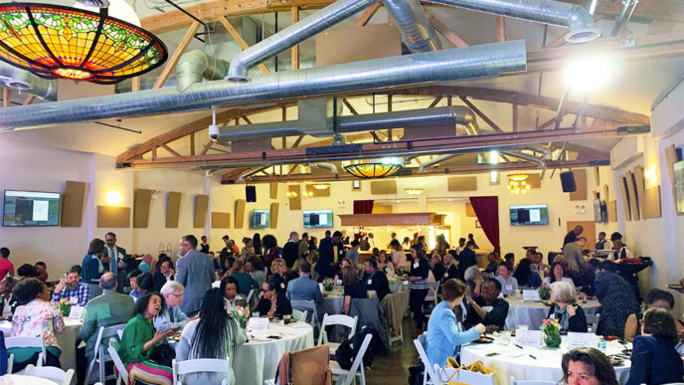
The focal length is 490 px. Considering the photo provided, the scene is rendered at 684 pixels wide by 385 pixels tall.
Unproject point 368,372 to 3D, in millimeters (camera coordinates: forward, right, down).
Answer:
(5629, 303, 2069)

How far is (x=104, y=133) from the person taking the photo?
33.2ft

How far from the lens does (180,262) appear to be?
5.54 m

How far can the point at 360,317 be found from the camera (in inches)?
245

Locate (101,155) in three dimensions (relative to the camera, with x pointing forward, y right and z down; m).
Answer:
(10.86, -5.33, -0.82)

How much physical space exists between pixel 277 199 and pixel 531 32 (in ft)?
43.6

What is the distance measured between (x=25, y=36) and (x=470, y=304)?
4.17 metres

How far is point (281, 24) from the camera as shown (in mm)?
7930

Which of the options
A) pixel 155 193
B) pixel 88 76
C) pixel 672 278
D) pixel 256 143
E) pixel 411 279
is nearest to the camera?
pixel 88 76

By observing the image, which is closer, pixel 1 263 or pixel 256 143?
pixel 1 263

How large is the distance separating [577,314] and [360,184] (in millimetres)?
13597

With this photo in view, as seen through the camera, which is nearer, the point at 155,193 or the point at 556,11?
the point at 556,11

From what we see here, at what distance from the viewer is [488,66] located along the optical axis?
4469 millimetres

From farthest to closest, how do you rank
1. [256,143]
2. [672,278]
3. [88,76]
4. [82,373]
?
[256,143] > [672,278] > [82,373] > [88,76]

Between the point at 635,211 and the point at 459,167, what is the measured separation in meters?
4.29

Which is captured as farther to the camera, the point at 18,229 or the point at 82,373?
the point at 18,229

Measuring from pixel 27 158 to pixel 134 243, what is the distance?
3.40 meters

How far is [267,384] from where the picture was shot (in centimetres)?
320

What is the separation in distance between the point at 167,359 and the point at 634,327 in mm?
3784

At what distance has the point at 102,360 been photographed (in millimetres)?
4273

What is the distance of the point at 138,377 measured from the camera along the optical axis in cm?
354

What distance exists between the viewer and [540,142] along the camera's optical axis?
26.6 ft

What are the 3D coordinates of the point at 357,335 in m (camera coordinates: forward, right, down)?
(4.21, 0.13, 1.23)
